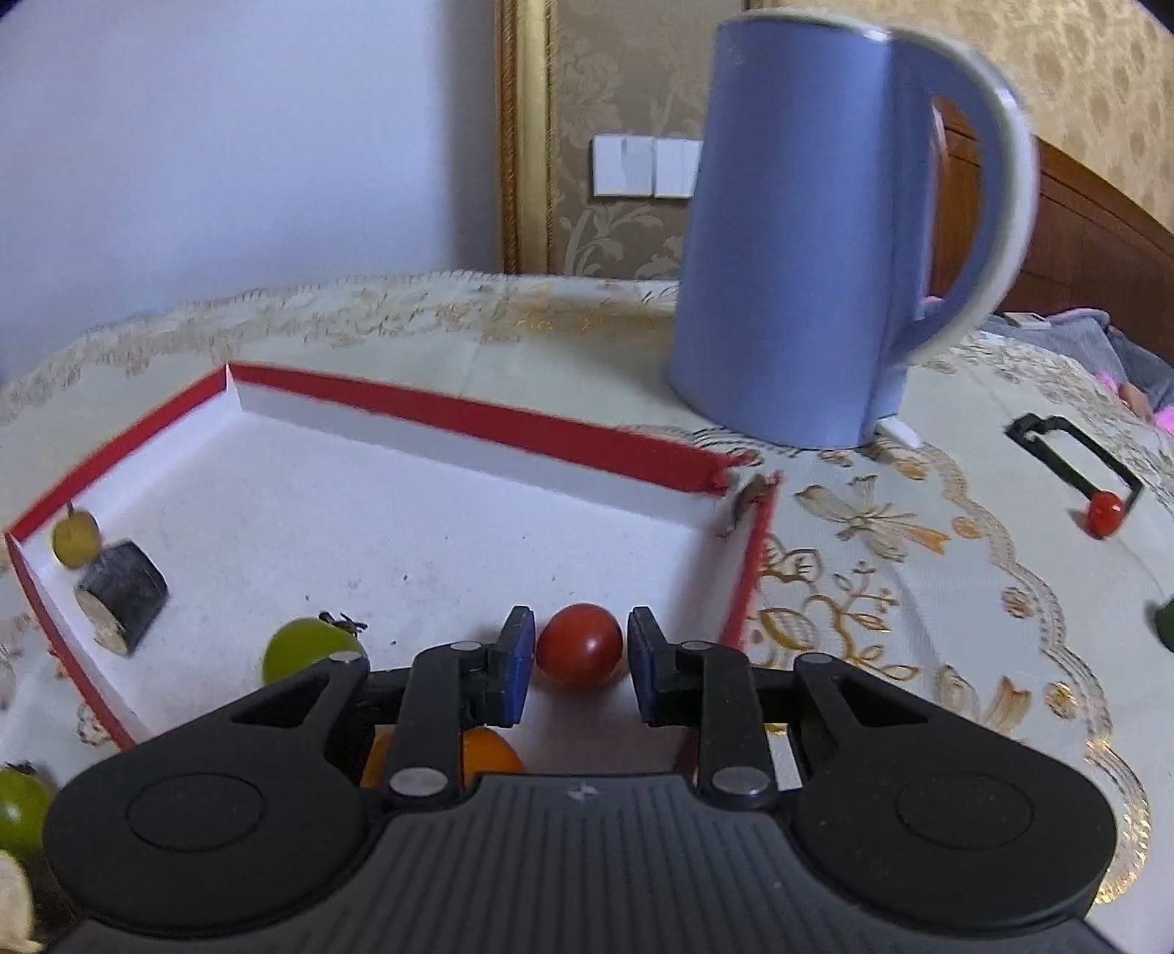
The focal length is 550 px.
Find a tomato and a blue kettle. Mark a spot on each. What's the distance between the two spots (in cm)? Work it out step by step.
Tomato: at (580, 643), depth: about 14.5 cm
Blue kettle: at (800, 329), depth: about 24.4 cm
Difference in the image plane: about 16.0 cm
Depth difference = 24.4 - 14.5 = 9.9 cm
Distance = sqrt(difference in the image plane^2 + depth difference^2) = sqrt(16.0^2 + 9.9^2) = 18.8 cm
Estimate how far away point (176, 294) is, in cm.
72.6
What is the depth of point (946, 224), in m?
0.700
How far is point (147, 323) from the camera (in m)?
0.485
